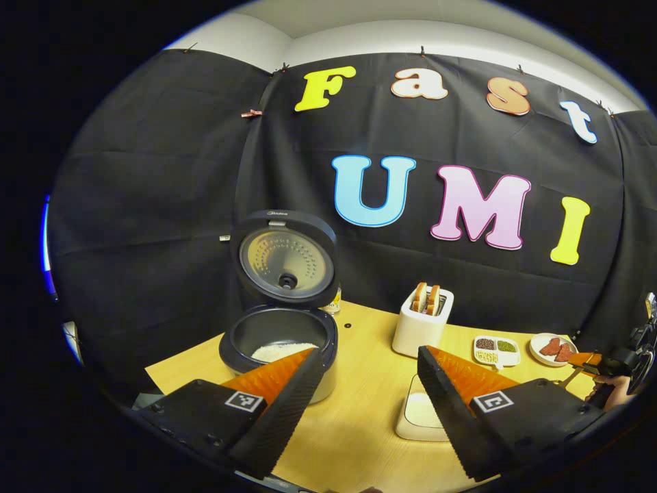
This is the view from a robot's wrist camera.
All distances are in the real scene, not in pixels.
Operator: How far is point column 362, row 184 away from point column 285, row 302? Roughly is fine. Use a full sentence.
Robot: The distance from point column 362, row 184 to point column 285, row 302 is 23 in.
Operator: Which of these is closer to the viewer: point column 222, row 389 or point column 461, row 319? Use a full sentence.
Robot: Point column 222, row 389 and point column 461, row 319 differ in depth, and the closer of them is point column 222, row 389.
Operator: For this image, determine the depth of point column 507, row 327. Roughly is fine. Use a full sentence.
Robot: The z-distance from the camera to point column 507, row 327 is 24 in.
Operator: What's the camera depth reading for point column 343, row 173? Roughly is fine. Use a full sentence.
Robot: The camera sees point column 343, row 173 at a depth of 33 in.
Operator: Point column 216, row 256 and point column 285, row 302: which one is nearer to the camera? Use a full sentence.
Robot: Between point column 216, row 256 and point column 285, row 302, the one closer to the camera is point column 285, row 302.
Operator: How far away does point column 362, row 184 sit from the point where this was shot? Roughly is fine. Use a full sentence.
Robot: The distance from the camera to point column 362, row 184 is 32 in.
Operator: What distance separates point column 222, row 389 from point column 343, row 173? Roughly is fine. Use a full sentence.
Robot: Going straight from point column 222, row 389 to point column 343, row 173 covers 35 in.
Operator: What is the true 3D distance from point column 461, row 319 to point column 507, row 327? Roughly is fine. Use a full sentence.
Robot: A straight line from point column 461, row 319 to point column 507, row 327 would be 9 in long.
